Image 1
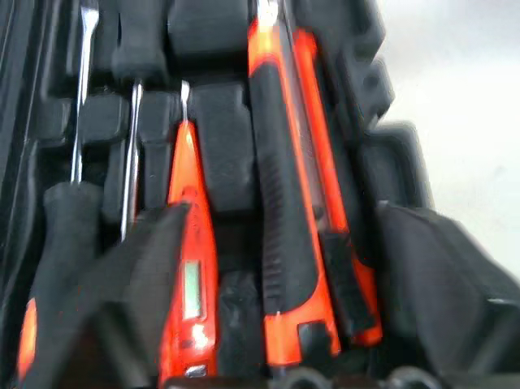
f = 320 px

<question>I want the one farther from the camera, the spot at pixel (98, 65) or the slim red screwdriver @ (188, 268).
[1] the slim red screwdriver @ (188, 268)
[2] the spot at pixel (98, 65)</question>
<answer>2</answer>
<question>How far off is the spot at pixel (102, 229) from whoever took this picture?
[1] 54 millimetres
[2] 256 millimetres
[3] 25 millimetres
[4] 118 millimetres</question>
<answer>4</answer>
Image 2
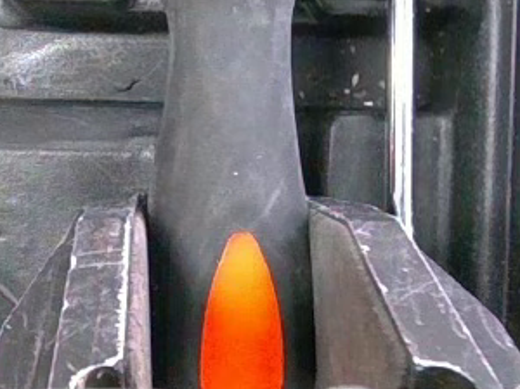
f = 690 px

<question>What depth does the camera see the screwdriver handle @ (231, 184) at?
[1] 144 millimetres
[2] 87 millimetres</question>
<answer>2</answer>
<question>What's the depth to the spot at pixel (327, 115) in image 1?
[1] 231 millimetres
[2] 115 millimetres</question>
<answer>2</answer>
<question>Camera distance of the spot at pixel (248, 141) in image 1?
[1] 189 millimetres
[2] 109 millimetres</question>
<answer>2</answer>
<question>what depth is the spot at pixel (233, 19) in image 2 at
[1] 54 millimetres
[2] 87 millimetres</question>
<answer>2</answer>
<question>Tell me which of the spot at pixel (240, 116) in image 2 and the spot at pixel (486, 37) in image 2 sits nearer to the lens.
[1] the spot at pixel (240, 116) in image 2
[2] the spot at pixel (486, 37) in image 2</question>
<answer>1</answer>
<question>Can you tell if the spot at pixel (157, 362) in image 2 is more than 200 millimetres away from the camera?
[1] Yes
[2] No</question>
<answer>2</answer>
